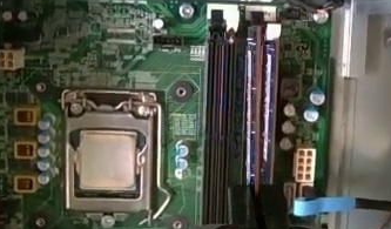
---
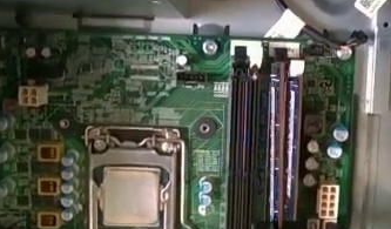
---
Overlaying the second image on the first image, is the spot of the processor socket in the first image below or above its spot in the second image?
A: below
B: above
B
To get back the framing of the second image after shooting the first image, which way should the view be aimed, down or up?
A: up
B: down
A
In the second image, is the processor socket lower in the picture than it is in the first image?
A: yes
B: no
A
